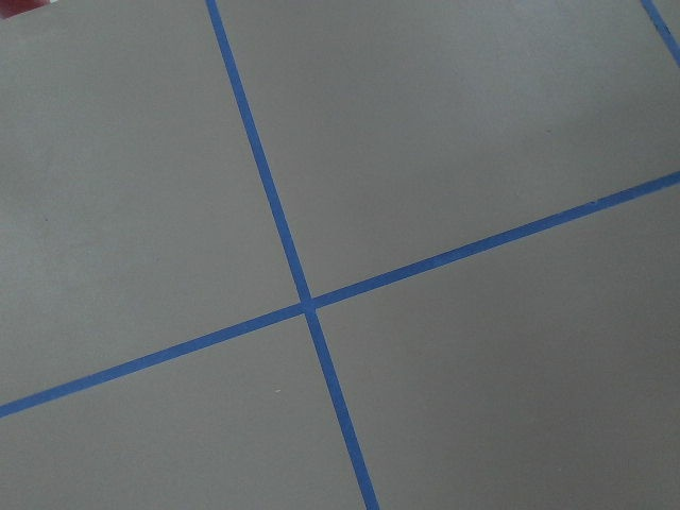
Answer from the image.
farther from viewpoint the surface at column 109, row 158 vs the surface at column 521, row 409: the surface at column 109, row 158
the surface at column 648, row 302 z-depth: 0.41 meters
dist the surface at column 109, row 158 to the surface at column 677, row 57: 0.54 meters
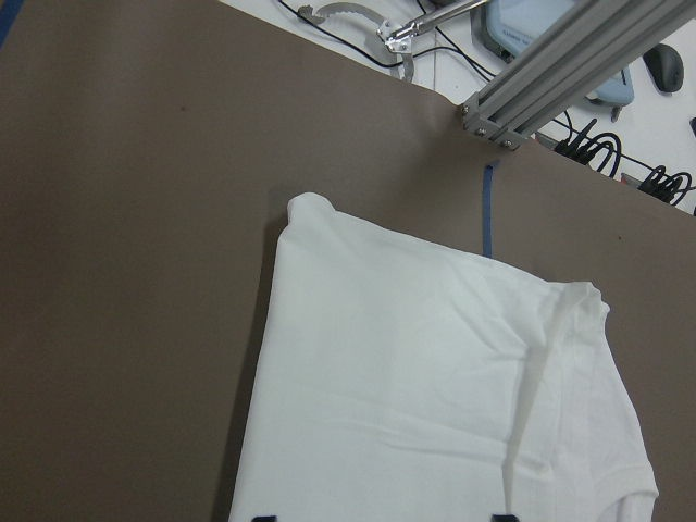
farther from viewpoint the surface at column 277, row 146 vs the surface at column 265, row 447: the surface at column 277, row 146
the surface at column 384, row 89 z-depth: 0.46 meters
dist the surface at column 471, row 176 to the surface at column 265, row 447: 0.31 meters
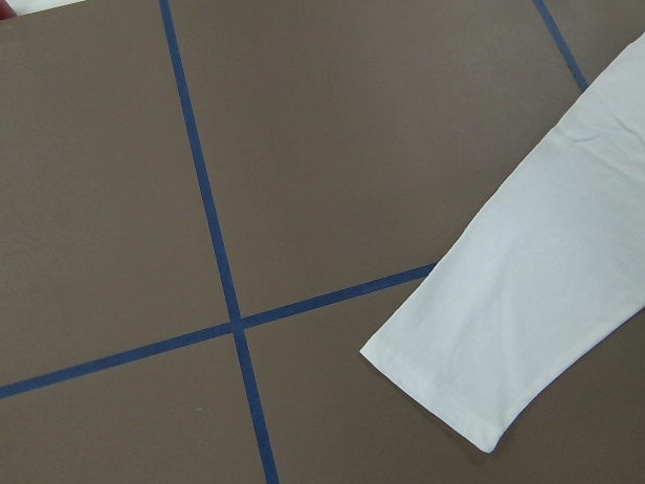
the surface at column 220, row 254 z-depth: 0.45 meters
dist the surface at column 584, row 245 to the surface at column 417, row 13: 0.30 meters
